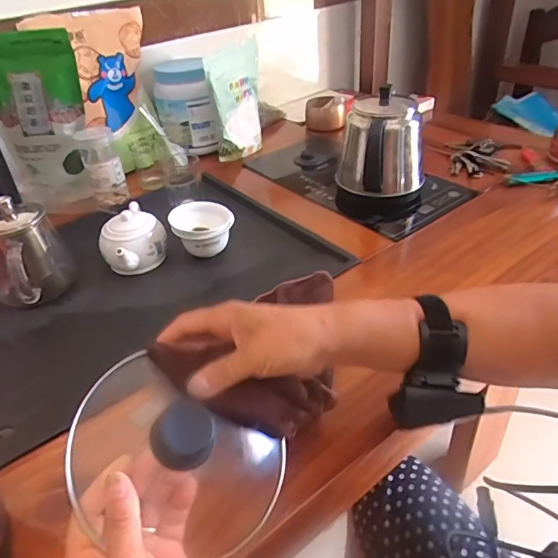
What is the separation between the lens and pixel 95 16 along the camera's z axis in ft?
2.22

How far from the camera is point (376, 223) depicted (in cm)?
63.0

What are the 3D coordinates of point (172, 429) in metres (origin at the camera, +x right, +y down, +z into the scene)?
(-0.069, 0.097, 0.306)

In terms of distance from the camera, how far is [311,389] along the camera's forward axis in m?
0.39

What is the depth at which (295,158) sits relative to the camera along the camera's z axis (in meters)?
0.73

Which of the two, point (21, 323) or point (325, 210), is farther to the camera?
point (325, 210)

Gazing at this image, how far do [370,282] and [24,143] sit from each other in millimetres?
538

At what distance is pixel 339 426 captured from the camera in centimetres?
42.1

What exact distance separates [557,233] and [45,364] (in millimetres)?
620

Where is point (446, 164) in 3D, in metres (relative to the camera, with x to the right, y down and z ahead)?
(0.238, -0.163, 0.669)

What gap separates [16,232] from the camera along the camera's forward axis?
527mm

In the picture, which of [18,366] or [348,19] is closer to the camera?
[18,366]

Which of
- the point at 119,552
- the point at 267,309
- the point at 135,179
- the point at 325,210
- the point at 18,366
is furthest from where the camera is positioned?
the point at 135,179

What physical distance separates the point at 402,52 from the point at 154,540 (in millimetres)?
850

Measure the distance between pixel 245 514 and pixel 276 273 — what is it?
283mm

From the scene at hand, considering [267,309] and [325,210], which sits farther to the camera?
[325,210]

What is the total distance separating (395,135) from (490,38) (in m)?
0.31

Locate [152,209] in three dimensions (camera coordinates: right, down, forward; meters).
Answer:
(-0.195, -0.107, 0.712)

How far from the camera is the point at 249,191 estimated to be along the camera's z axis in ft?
2.31

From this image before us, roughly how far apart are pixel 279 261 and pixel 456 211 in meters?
0.24

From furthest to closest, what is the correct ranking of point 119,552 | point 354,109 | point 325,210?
point 325,210
point 354,109
point 119,552

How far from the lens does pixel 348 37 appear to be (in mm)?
769

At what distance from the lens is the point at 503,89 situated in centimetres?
87.5
